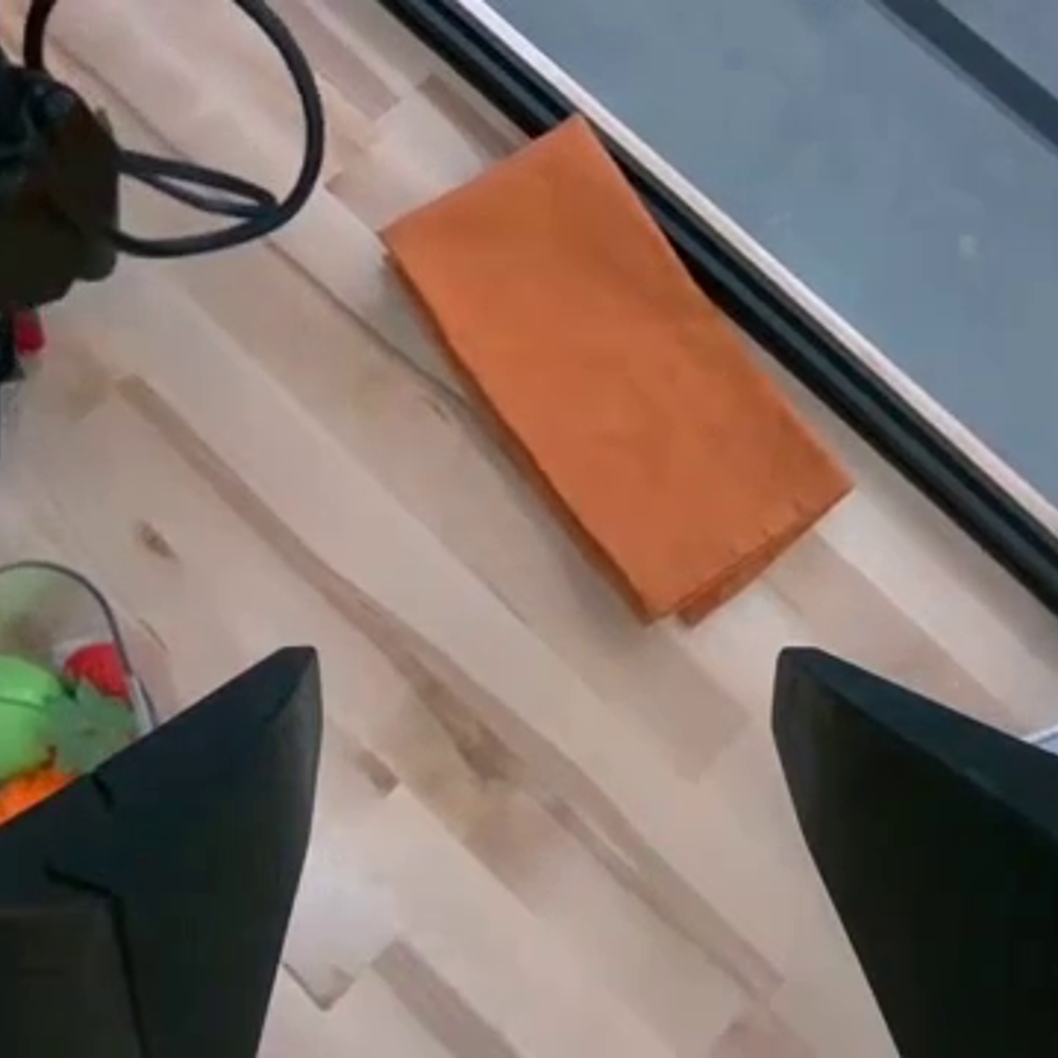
Measured end to end, the orange cloth at (x=668, y=451) is approximately 9.1 inches.
